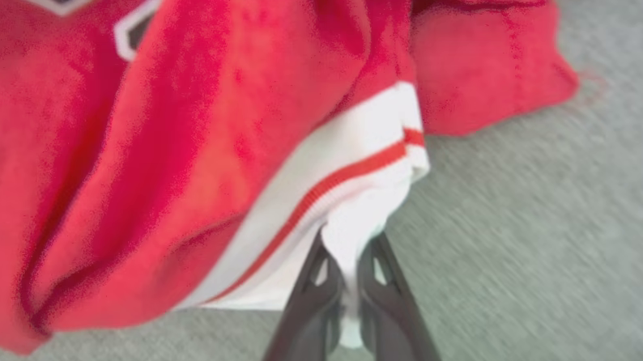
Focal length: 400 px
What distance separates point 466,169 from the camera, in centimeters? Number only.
11.3

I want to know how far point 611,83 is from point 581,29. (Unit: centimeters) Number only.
1.8

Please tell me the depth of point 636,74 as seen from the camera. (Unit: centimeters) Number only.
11.2

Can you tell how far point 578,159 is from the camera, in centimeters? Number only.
11.1

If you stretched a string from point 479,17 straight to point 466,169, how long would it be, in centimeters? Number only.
4.1

